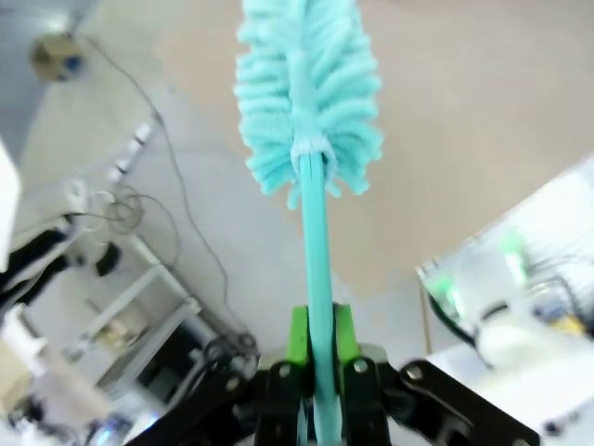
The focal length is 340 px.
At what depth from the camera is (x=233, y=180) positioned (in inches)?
61.41

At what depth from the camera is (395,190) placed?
50.0cm

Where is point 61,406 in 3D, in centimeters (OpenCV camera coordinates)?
(-129.4, 96.6, 131.4)

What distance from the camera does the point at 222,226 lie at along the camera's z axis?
1673 millimetres

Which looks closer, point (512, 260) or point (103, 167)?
point (512, 260)

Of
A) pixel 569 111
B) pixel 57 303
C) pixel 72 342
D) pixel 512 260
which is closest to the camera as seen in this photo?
pixel 569 111

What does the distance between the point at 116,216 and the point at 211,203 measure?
0.71 metres

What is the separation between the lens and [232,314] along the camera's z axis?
1901 millimetres

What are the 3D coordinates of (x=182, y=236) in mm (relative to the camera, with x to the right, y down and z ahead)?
(-639, 44, 1762)

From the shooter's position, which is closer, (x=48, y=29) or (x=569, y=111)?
(x=569, y=111)

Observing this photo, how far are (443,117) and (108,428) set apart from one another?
204.7 centimetres

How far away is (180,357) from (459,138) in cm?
175.5

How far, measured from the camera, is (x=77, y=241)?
80.04 inches

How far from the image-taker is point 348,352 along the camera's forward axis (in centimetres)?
11.1

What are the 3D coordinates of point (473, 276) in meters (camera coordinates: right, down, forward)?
(0.345, 0.095, 0.604)

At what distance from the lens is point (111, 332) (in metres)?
2.12

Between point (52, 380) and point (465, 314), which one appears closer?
point (465, 314)

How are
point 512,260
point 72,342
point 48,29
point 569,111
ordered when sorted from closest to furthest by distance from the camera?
point 569,111
point 512,260
point 48,29
point 72,342

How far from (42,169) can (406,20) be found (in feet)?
8.15

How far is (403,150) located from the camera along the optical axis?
474mm

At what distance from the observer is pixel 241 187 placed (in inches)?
61.44

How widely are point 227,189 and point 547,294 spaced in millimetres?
1372

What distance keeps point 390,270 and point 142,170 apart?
5.056 feet
